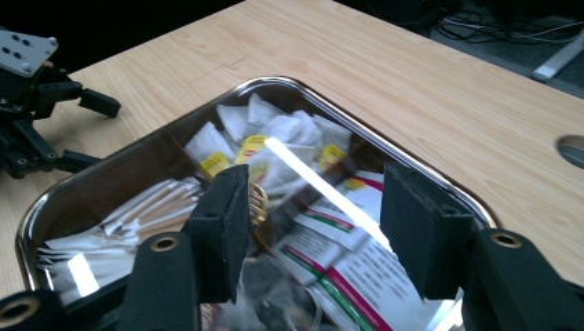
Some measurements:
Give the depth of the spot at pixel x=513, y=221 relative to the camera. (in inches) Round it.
10
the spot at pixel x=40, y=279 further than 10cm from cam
yes
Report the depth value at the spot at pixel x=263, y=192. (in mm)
235
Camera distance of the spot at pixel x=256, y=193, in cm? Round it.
23
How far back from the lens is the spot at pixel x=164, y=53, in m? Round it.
0.46
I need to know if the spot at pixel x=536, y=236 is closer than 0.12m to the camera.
no
